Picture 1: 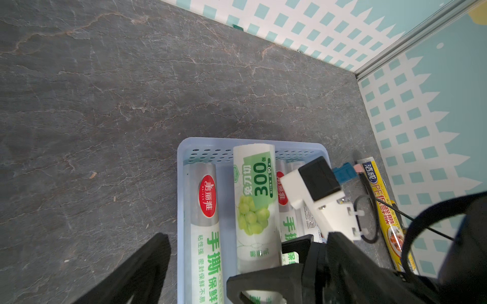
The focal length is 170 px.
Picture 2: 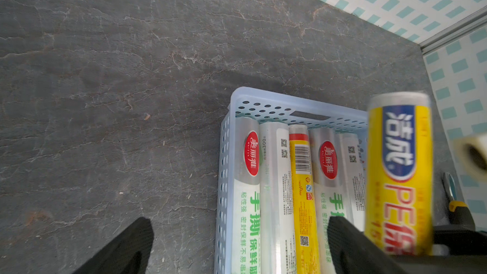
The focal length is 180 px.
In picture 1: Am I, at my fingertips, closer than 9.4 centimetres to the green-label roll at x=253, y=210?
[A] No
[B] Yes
[B]
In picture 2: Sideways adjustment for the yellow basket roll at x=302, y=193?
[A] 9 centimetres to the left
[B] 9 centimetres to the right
[B]
